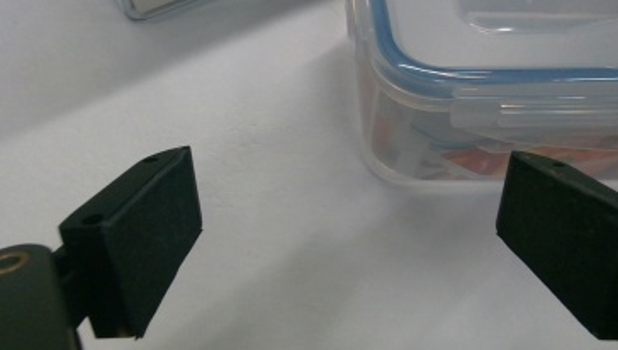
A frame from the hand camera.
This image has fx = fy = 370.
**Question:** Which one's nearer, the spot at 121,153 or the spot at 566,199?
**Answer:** The spot at 566,199, by the look of it.

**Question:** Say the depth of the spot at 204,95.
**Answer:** I'd estimate 7.3 inches.

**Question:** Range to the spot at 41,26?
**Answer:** 8.4 inches, roughly.

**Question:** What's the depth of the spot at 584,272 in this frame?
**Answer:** The spot at 584,272 sits about 2.8 inches away.

